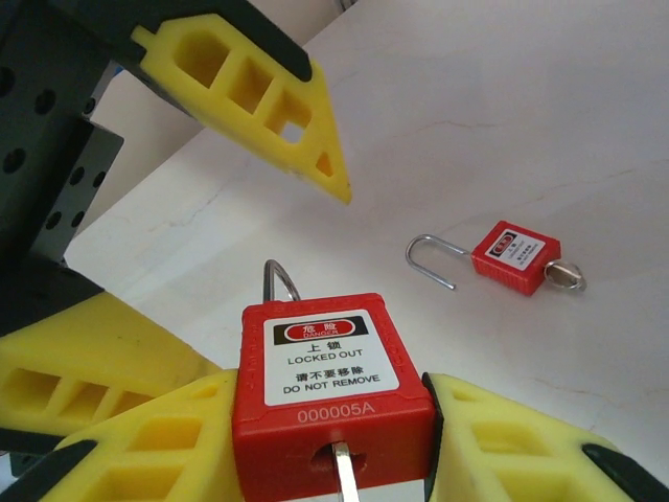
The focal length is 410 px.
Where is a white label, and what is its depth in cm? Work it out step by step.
Position in the image: (321, 356)
Edge pixels: (264, 363), (384, 350)
Apparent size = sqrt((384 - 264)**2 + (363 - 350)**2) = 121 px
True size ~ 2.6 cm
Distance = focal length * true size / apparent size = 410 * 2.6 / 121 = 8.8 cm
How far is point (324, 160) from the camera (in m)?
0.112
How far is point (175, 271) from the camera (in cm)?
46.3
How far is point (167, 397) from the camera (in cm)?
7.9
